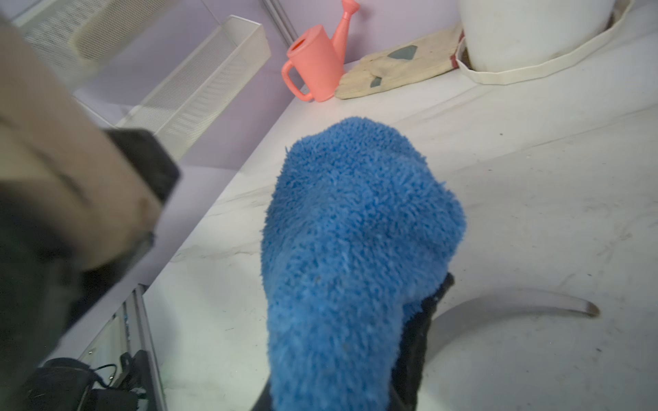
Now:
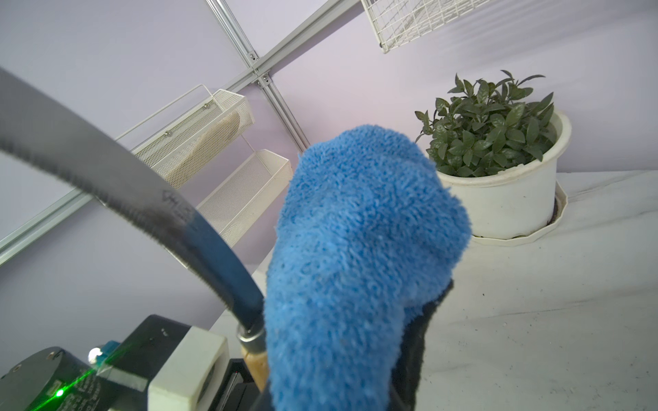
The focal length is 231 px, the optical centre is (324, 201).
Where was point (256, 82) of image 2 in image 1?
out of view
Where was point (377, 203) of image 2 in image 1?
moved
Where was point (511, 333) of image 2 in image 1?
[536, 163]
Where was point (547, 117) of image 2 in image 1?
out of view
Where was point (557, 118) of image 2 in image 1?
out of view
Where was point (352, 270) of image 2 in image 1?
moved
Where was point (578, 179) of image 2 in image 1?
out of view
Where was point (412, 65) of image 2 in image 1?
out of view
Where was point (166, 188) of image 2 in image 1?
moved
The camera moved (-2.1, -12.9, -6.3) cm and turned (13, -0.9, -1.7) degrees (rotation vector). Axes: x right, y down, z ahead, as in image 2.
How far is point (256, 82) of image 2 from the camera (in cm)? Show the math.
In image 1: out of view, so can't triangulate
Depth: about 68.5 cm
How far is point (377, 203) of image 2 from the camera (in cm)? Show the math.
In image 1: it moved, so can't triangulate
Depth: about 6.2 cm
